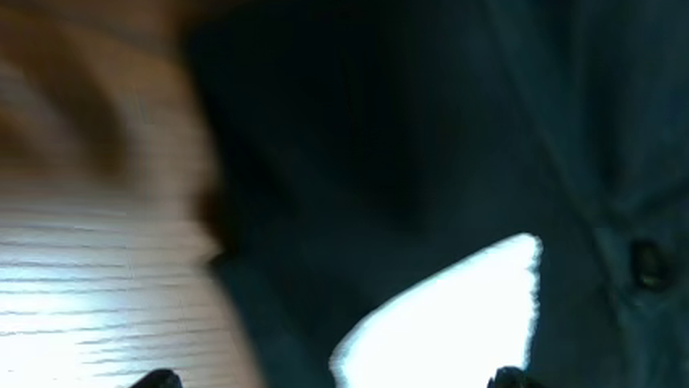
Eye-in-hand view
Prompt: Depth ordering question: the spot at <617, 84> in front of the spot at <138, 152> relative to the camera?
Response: no

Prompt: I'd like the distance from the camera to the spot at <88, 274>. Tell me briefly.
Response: 4.8 in or so.

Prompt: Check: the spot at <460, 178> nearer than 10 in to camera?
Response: yes

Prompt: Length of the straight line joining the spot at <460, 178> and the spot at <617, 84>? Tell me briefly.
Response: 3.9 in or so.

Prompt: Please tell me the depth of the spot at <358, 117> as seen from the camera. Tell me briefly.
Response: It's 5.2 in away.

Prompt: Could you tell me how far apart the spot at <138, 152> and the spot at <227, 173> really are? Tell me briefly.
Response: Just about 0.9 in.

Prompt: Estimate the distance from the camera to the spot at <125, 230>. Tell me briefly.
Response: It's about 4.9 in away.

